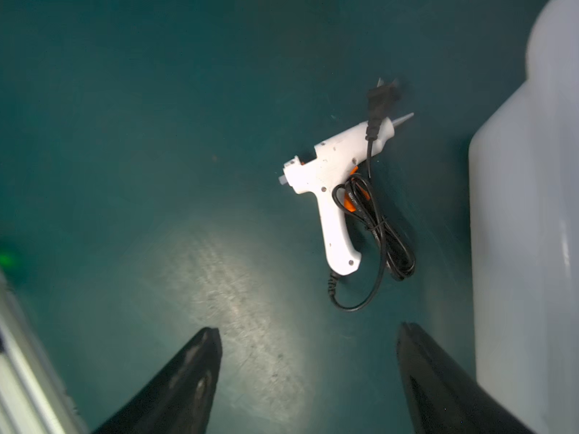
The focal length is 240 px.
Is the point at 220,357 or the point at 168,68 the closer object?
the point at 220,357

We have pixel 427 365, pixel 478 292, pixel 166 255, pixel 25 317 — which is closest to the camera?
pixel 427 365

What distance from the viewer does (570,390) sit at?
0.331 feet

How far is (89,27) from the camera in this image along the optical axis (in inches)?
11.13

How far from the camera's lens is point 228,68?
0.254 m

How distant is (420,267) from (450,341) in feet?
0.215

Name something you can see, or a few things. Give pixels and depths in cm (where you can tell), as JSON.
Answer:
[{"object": "box wall", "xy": [520, 225]}, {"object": "white gun", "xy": [327, 195], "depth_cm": 20.9}, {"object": "cord", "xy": [385, 244]}]

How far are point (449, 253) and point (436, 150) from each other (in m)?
0.090

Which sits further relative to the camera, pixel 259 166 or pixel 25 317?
pixel 25 317

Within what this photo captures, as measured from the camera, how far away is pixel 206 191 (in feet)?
0.832

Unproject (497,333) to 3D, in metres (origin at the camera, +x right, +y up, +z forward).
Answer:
(0.156, -0.081, 0.175)

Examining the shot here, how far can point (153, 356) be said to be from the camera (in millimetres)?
258

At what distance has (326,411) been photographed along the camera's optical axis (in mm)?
229

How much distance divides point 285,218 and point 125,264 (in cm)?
17.3

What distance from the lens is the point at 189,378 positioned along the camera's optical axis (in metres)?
0.086

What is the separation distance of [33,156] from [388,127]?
1.257 feet

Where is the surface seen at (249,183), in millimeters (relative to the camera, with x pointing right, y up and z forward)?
(-39, 32, 246)

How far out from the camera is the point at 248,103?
0.816 feet
